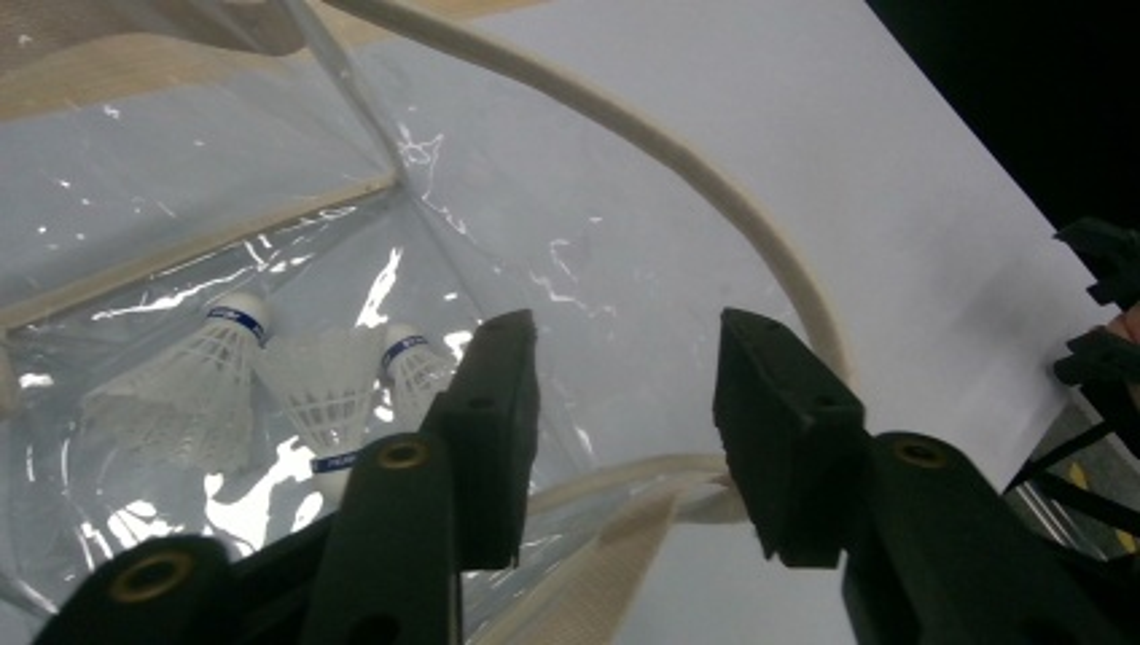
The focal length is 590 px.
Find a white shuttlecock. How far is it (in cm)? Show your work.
Pixel: (318, 369)
Endpoints: (318, 337), (318, 487)
Size in pixels = 487 - 337 = 150 px
True size ≈ 7.6 cm
Depth = focal length * true size / size in pixels = 590 * 7.6 / 150 = 29.9 cm
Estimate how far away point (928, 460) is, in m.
0.067
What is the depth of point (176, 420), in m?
0.236
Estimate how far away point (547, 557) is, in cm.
29.4
